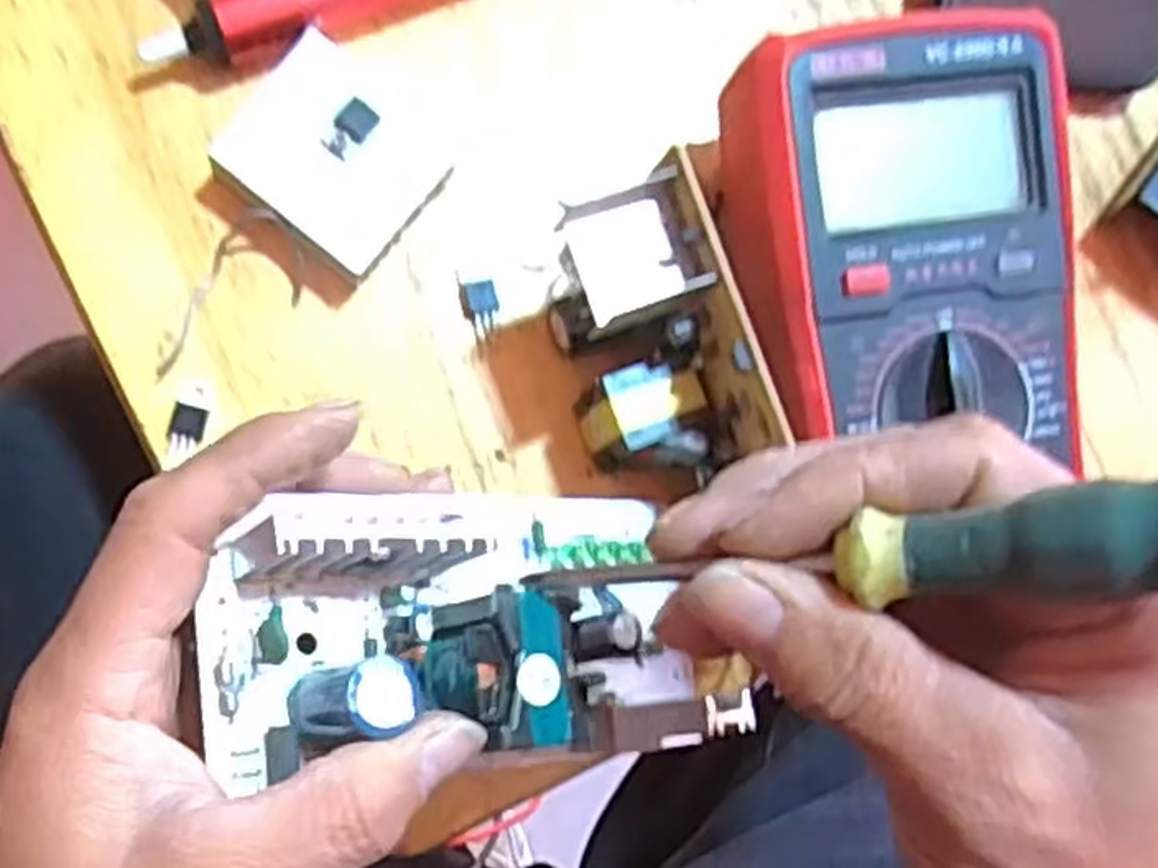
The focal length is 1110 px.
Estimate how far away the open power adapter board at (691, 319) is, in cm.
30.6
